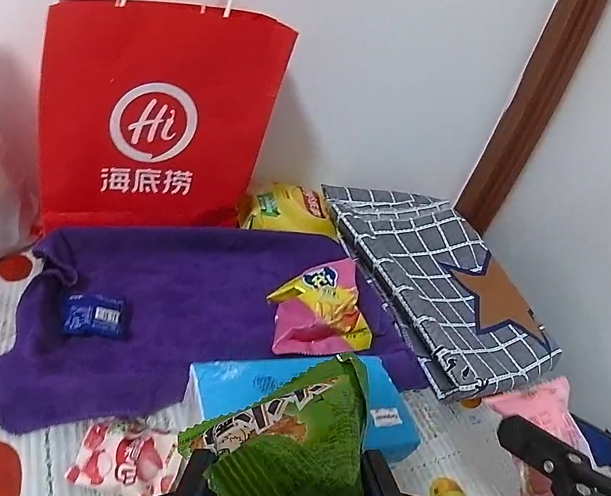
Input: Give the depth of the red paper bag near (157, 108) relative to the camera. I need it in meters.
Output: 0.365
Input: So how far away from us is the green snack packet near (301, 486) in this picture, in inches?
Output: 3.1
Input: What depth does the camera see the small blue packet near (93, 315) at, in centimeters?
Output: 31.9
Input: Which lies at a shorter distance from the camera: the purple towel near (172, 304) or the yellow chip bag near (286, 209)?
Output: purple towel
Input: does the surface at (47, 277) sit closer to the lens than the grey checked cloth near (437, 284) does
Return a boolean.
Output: True
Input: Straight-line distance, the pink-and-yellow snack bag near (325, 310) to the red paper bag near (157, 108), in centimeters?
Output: 24.8
